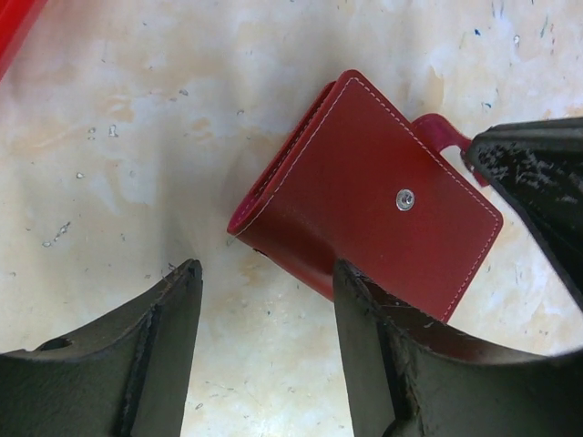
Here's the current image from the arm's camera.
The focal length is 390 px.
[request] Could you estimate how far the surface at (37, 183) is from the camera?
[reply] 12.5 centimetres.
[request] Estimate the camera's range to the surface at (517, 273).
[reply] 22.6 centimetres.
[request] Estimate the distance that separates the surface at (401, 65) and the surface at (481, 116).
[reply] 5.3 centimetres.
